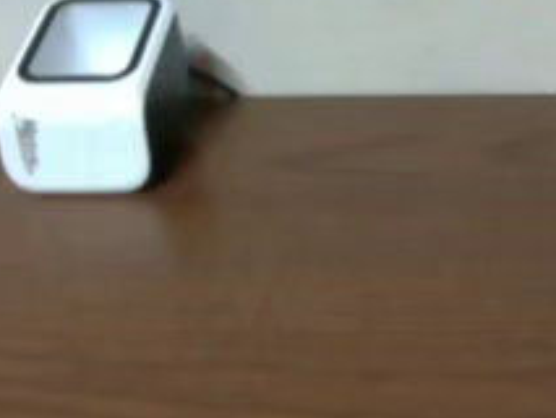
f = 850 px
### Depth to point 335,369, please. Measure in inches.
around 14 in

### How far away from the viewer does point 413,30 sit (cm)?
around 59 cm

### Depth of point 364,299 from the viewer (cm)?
around 40 cm

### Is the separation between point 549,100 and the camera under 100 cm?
yes

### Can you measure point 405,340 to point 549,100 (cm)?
around 28 cm

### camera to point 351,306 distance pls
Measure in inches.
around 16 in

